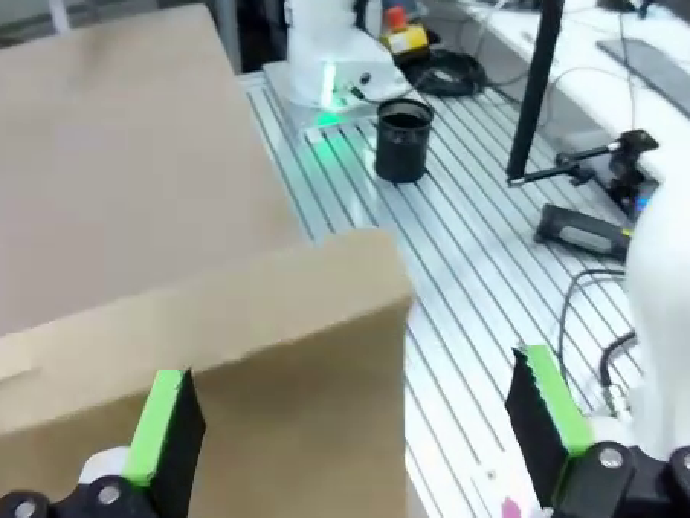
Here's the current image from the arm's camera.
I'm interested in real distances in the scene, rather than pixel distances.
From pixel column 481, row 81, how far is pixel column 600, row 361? 0.618 m
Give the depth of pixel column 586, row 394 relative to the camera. 0.572 m
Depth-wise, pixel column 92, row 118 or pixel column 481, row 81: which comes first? pixel column 92, row 118
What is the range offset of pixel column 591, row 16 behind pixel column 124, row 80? 0.349 m
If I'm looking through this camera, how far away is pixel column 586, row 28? 1.024 m
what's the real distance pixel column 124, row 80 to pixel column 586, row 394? 0.735 m
